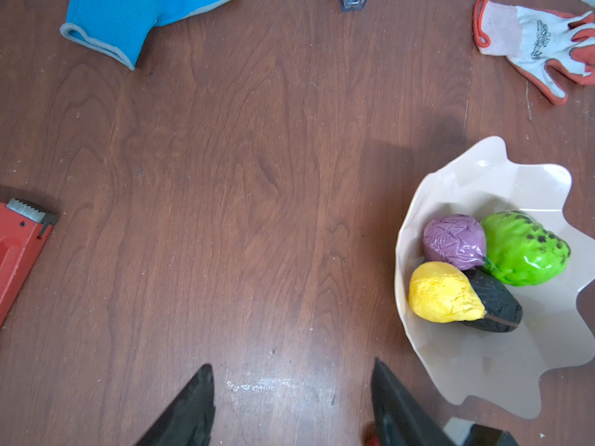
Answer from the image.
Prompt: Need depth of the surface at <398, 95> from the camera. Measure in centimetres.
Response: Somewhere near 31.8 cm.

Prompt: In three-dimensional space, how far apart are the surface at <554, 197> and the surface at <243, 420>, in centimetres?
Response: The distance is about 40.1 cm.

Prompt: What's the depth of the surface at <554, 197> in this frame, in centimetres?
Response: Approximately 28.2 cm.

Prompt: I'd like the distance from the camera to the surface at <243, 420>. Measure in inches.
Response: Roughly 9.5 in from the viewpoint.

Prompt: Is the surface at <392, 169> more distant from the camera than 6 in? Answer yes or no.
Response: yes

